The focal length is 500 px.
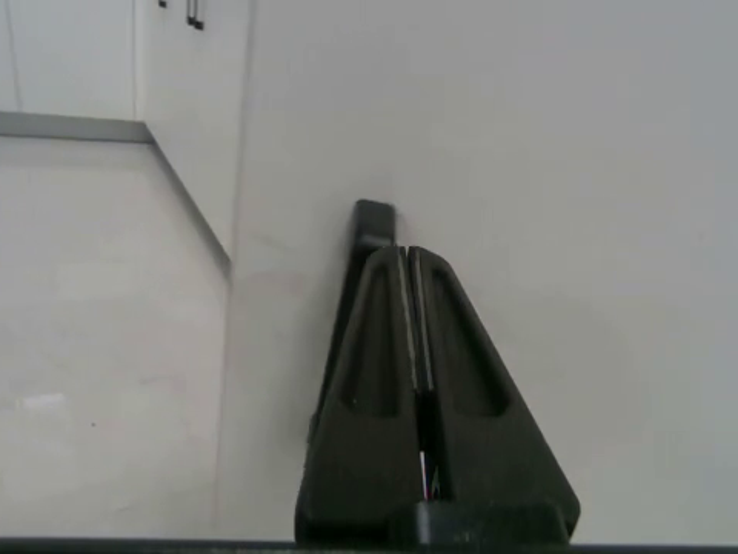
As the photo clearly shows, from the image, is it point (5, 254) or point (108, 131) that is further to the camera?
point (108, 131)

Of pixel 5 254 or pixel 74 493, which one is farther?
pixel 5 254

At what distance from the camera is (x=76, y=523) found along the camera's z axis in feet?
2.433

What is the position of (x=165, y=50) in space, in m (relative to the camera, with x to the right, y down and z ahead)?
(-0.680, -0.758, 1.658)

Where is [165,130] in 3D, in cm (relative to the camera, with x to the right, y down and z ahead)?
(-74.0, -53.4, 181.1)

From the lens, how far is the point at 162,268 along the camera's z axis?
1.369m

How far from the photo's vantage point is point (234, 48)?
1133 mm

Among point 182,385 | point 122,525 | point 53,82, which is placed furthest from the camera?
point 53,82

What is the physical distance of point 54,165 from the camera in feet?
5.860

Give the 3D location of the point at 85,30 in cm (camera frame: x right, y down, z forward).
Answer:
(-98.2, -85.6, 171.4)

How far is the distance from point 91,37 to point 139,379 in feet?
4.498

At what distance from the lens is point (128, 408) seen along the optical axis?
94.1cm

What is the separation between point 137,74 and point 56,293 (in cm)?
105.3

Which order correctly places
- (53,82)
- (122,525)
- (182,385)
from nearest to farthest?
1. (122,525)
2. (182,385)
3. (53,82)

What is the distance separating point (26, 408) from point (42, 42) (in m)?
1.379

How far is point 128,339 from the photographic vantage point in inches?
43.30

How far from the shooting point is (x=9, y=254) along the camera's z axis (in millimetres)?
1268

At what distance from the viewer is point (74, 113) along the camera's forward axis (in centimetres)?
181.1

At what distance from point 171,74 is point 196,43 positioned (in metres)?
0.305

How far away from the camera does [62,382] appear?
3.137 feet

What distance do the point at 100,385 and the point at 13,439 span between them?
16.9cm

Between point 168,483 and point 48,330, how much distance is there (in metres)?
0.485
